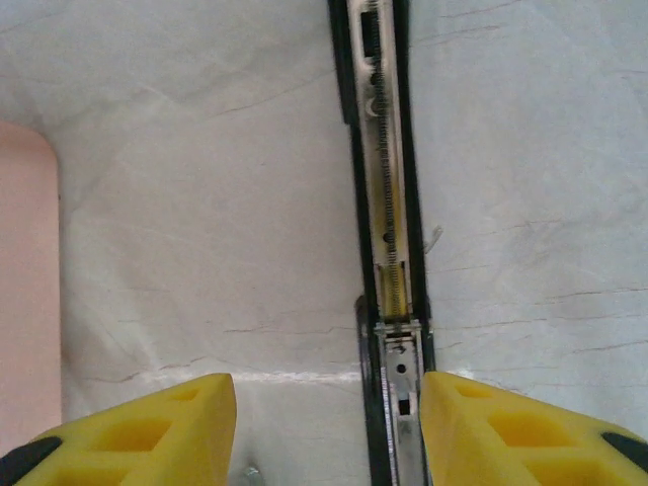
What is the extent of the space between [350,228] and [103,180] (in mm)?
111

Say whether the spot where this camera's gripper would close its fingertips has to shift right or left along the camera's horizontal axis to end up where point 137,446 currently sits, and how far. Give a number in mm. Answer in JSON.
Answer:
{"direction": "left", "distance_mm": 35}

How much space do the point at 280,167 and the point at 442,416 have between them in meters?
0.117

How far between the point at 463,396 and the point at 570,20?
0.143 metres

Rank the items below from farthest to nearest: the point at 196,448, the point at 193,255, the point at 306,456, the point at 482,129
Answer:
the point at 306,456, the point at 193,255, the point at 482,129, the point at 196,448

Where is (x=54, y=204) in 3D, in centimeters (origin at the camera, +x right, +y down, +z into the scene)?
(-12.1, -1.8, 18.0)

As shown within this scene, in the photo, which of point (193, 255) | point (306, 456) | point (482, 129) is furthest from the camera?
point (306, 456)

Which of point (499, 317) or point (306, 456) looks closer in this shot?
point (499, 317)

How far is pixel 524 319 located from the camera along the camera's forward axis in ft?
0.560

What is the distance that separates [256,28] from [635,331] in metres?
0.200

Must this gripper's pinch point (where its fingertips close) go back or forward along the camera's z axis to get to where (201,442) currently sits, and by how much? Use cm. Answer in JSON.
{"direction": "back", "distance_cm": 2.2}

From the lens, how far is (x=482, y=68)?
5.87 inches

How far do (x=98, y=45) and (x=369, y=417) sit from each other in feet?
0.659

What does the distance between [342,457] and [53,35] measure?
23.0 centimetres

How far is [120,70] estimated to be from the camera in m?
0.163

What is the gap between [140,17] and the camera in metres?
0.157

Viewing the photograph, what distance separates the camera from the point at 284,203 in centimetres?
16.9

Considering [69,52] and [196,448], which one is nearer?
[196,448]

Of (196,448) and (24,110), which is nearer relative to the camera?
(196,448)

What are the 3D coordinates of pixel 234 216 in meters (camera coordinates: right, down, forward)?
(-0.037, -0.012, 0.173)

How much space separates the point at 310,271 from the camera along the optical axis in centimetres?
17.6

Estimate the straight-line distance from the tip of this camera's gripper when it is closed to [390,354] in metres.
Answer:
0.063

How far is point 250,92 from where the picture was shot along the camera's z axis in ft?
0.524

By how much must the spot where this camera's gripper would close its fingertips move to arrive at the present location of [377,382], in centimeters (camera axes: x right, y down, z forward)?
(2.2, 2.0, 6.7)

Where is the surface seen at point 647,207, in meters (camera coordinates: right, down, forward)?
(0.129, -0.015, 0.155)

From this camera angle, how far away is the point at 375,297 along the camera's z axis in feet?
0.498

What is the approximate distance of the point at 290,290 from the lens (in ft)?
0.586
